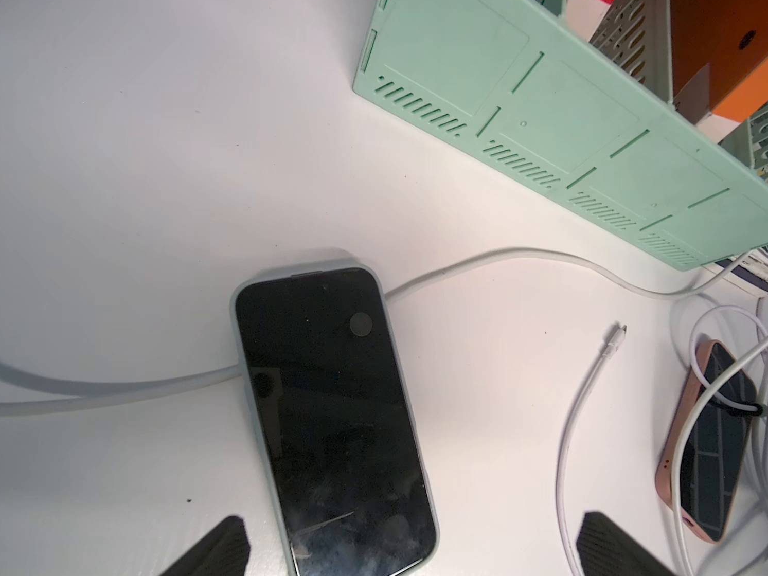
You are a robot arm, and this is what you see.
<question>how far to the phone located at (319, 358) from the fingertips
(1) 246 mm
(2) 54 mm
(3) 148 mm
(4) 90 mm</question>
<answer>4</answer>
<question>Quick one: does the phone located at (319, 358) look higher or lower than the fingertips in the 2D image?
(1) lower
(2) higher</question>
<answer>2</answer>
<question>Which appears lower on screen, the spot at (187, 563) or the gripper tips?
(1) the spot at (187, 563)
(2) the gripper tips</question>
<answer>1</answer>
